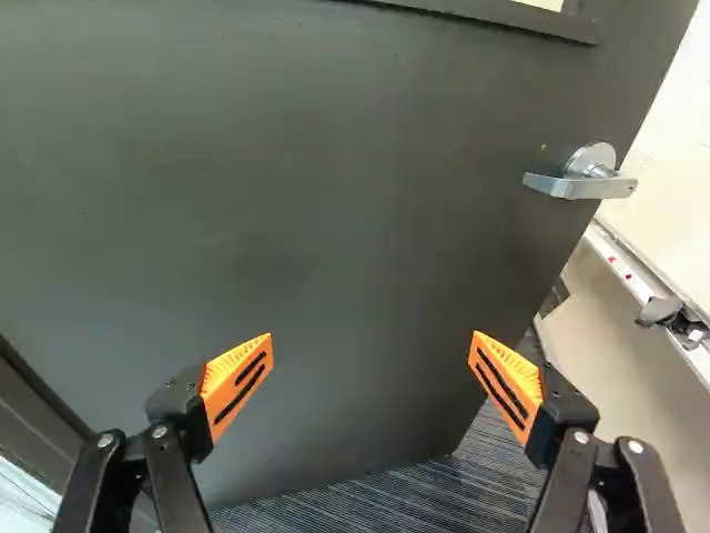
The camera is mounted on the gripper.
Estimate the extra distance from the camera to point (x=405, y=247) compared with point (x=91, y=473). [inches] 12.0 in.
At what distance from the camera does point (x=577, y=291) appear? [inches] 52.1 in.
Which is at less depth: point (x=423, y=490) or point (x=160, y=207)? Point (x=160, y=207).
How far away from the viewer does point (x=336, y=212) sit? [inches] 13.3 in.
